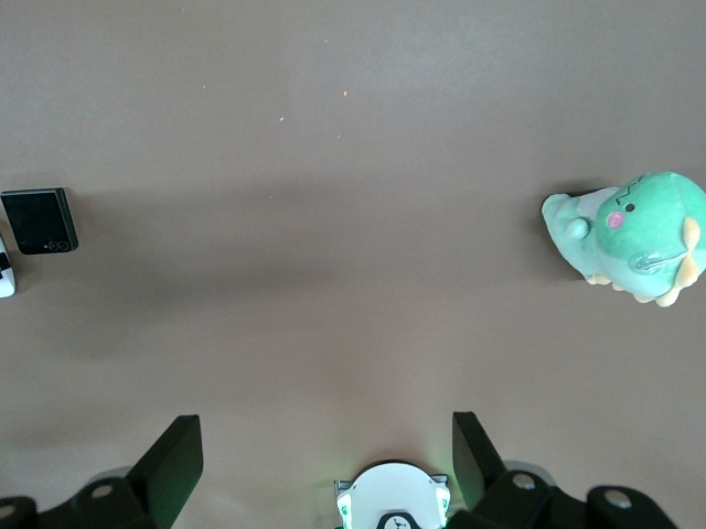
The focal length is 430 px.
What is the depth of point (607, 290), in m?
0.595
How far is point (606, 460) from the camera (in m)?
0.696
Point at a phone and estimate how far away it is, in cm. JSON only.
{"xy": [38, 219], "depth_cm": 54.6}
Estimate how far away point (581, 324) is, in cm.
61.3
